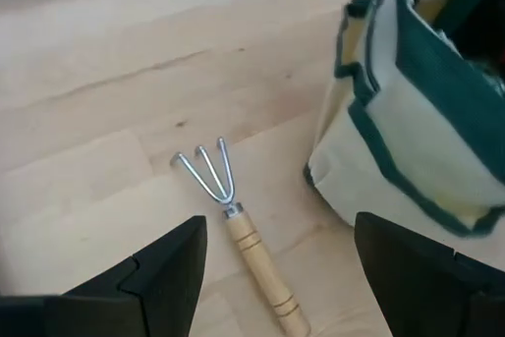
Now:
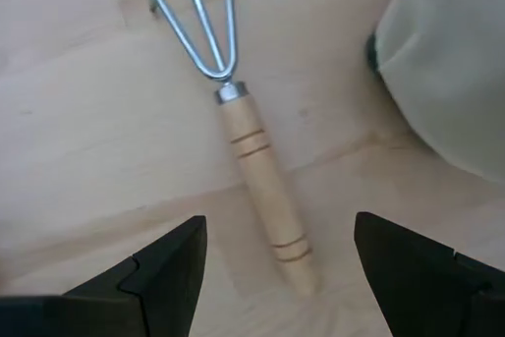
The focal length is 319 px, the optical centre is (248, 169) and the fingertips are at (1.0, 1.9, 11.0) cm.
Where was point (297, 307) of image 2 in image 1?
out of view
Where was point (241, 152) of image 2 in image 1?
[244, 246]
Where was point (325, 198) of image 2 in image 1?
[300, 270]
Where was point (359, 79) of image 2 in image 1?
[303, 192]
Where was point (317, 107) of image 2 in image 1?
[281, 212]
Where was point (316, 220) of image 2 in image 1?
[297, 285]
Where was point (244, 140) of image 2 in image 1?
[245, 238]
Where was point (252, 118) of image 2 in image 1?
[248, 224]
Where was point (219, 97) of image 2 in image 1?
[226, 214]
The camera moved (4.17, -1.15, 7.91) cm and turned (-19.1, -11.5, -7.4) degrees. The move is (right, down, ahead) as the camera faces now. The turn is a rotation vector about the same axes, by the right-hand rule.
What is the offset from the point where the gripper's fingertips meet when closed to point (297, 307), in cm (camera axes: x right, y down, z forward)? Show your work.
In image 1: out of view, so can't triangulate
Depth by eye ≈ 15.1 cm
Right of the camera = (x - centre x) * depth / focal length = (297 - 248) * 15.1 / 319 = 2.3 cm
Down from the camera = (y - centre y) * depth / focal length = (307 - 169) * 15.1 / 319 = 6.5 cm
From the fingertips = (right, down, depth) - fingertips = (2.3, 6.5, 15.1) - (1.0, 1.9, 11.0) = (1.3, 4.6, 4.1) cm
Between the fingers? no
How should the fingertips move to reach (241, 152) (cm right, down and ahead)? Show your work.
In image 1: (244, 246)
Lens distortion: small
Without the rotation = (244, 246) rotated by (19.1, 11.5, 7.4) degrees = (305, 141)
Disparity in x = 305 - 241 = 64 px
Pixels from centre = 305 - 248 = 57 px
Depth = (focal length * move right - pixels from centre * move ahead) / disparity = (319 * 4.17 - 57 * 7.91) / 64 = (1330.23 - 450.87) / 64 = 879.36 / 64 = 13.7 cm
Right of the camera = (x - centre x) * depth / focal length = (241 - 248) * 13.7 / 319 = -0.3 cm
Down from the camera = (y - centre y) * depth / focal length = (152 - 169) * 13.7 / 319 = -0.7 cm
From the fingertips = (right, down, depth) - fingertips = (-0.3, -0.7, 13.7) - (1.0, 1.9, 11.0) = (-1.3, -2.6, 2.7) cm
Between the fingers? no
